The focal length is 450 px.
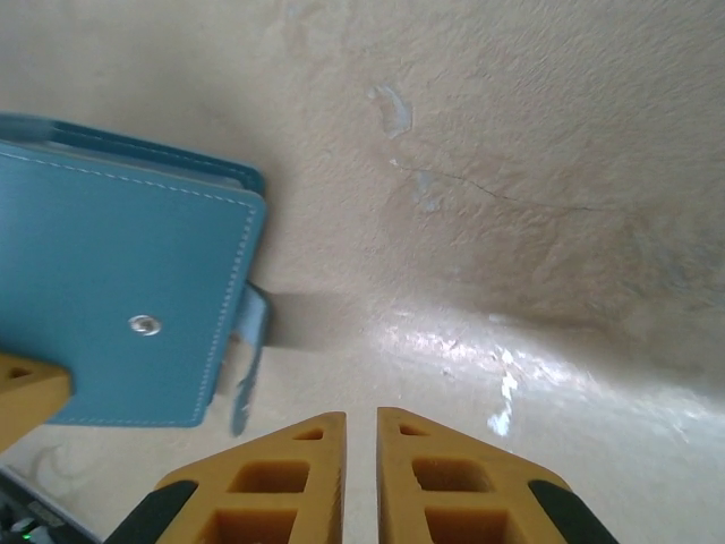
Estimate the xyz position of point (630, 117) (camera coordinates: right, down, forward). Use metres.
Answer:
(0.054, -0.030, 0.088)

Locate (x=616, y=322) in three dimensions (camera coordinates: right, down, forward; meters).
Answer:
(0.058, 0.012, 0.100)

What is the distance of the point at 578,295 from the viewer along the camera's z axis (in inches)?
4.02

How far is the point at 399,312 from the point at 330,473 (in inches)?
2.63

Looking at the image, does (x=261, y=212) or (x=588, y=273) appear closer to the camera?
(x=588, y=273)

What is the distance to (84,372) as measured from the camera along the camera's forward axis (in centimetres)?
14.4

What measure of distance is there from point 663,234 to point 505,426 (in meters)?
0.063

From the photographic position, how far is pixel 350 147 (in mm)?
123

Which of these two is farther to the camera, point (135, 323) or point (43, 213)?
point (135, 323)

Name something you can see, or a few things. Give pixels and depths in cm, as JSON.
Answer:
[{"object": "wallet", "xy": [125, 306], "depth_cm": 13.3}]

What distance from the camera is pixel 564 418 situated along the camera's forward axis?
11.2cm

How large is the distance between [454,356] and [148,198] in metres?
0.092

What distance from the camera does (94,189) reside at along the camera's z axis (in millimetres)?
112

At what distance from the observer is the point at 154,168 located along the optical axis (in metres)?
0.121

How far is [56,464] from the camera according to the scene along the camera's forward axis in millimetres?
311

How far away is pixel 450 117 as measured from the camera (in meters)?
0.107

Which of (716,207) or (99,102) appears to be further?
(99,102)
